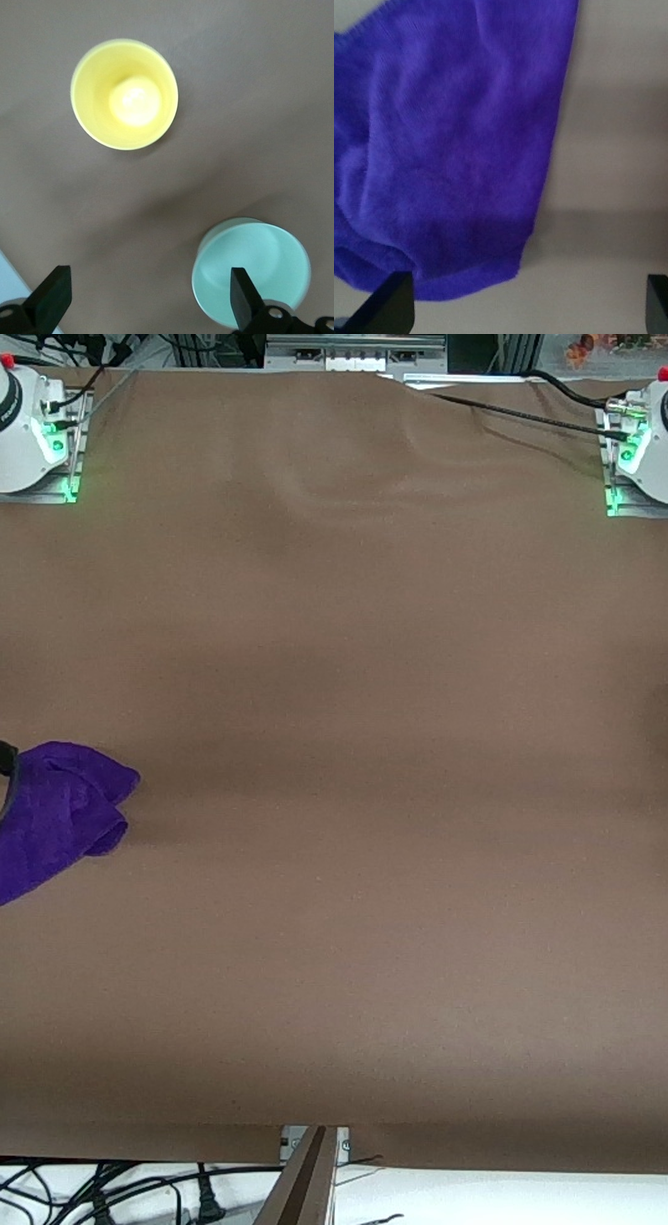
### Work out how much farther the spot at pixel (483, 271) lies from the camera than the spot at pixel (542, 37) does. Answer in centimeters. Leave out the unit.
3.5

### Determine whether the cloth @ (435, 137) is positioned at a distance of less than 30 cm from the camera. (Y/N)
Y.

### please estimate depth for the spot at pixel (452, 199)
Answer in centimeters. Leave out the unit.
21.7

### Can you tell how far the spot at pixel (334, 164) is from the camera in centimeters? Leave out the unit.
23.6

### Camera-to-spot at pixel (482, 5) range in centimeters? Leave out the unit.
20.5

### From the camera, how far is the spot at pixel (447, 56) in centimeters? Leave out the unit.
21.3

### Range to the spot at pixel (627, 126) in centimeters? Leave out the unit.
22.2

